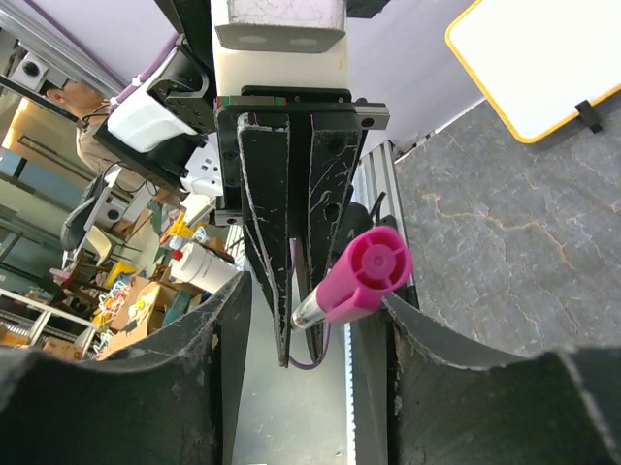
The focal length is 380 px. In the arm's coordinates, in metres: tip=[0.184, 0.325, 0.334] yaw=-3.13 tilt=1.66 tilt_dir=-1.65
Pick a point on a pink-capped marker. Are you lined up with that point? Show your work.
Pink-capped marker: pixel (374, 266)
Going straight down, the gripper lands at: (577, 456)
Error right in the picture ≈ 0.054 m (measured in the arm's xy plane; from this camera angle, the point appears left of the landing spot)
Error up in the picture ≈ -0.052 m (measured in the arm's xy plane; from this camera angle, the point appears above the landing spot)
Picture right, in the arm's axes = (cos(yaw), sin(yaw)) = (cos(-3.13), sin(-3.13)) = (-1.000, -0.012)
Picture up, in the arm's axes = (-sin(yaw), cos(yaw)) = (0.012, -1.000)
Move = error right × picture right + error up × picture up = 0.054 × (-1.000, -0.012) + (-0.052) × (0.012, -1.000) = (-0.055, 0.051) m
New position = tip + move = (0.184, 0.325) + (-0.055, 0.051) = (0.129, 0.376) m
Length of the move = √((-0.055)² + 0.051²) = 0.075 m
Lined up (within 0.02 m)? 0.075 ≥ 0.02, so no
